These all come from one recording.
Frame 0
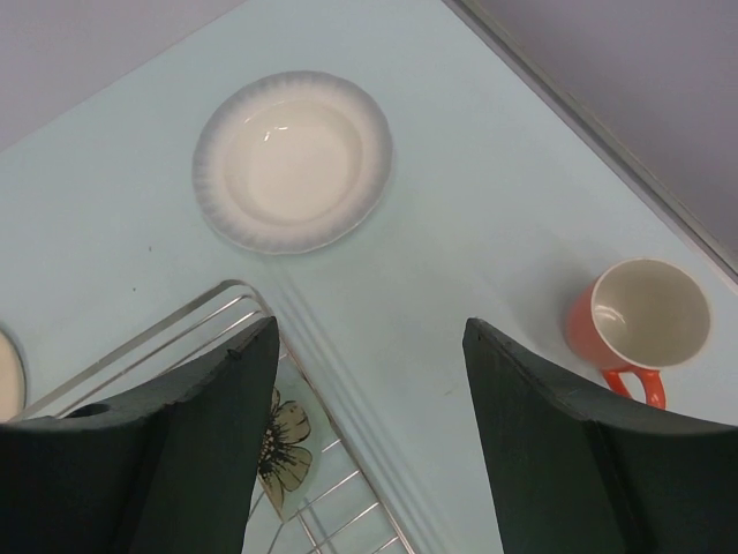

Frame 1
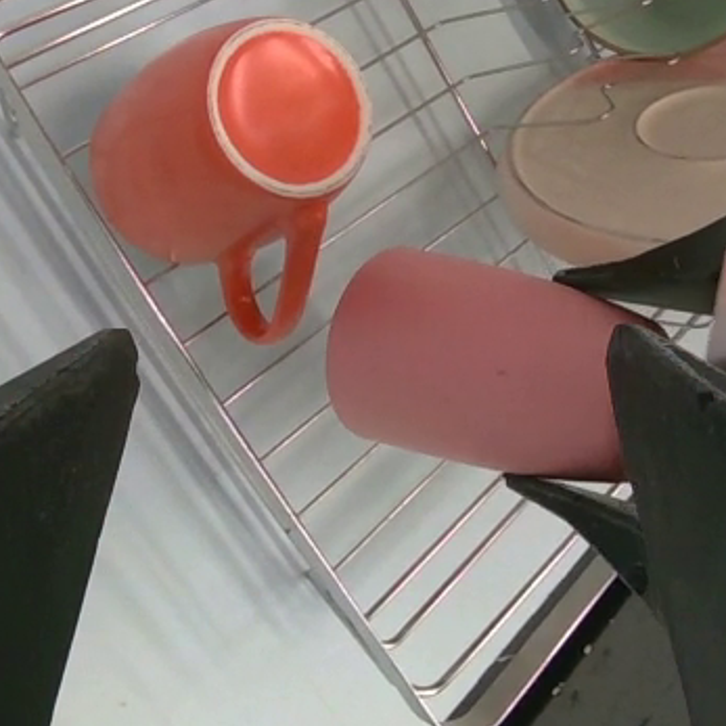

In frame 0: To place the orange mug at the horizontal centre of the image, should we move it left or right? left
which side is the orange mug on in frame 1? left
